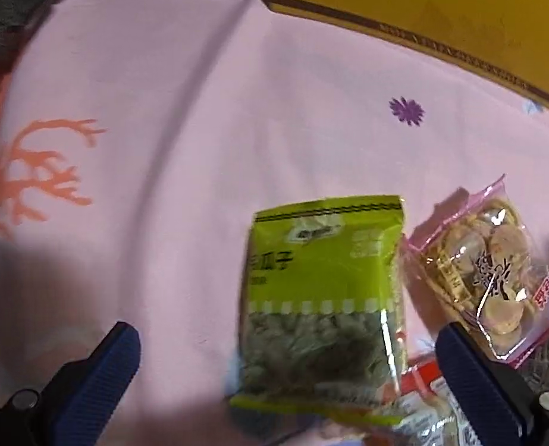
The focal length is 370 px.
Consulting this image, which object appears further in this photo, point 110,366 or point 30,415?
point 110,366

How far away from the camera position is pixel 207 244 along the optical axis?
19.1cm

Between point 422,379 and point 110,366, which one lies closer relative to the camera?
point 110,366

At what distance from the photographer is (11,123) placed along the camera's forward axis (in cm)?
18.7

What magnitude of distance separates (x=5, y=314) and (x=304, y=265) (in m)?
0.165

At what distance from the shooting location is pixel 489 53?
0.774ft

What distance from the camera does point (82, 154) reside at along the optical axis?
20.1cm

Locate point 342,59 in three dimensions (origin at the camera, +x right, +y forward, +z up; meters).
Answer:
(0.050, 0.249, 0.122)

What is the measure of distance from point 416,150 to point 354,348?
0.143 metres

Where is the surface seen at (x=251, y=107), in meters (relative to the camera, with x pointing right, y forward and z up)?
(-0.015, 0.225, 0.073)

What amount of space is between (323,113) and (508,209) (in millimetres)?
130

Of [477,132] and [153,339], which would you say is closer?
[153,339]

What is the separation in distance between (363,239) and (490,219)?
8.5 centimetres

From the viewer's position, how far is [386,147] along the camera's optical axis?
0.734ft

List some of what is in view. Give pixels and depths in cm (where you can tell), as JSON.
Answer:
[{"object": "clear pink-edged cookie bag", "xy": [489, 276]}, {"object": "small clear packet", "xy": [424, 431]}, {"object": "green seed packet", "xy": [323, 306], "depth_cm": 15.3}]

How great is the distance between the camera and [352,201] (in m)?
0.173

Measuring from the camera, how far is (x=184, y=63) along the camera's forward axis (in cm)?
23.5

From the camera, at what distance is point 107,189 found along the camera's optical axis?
0.645 feet
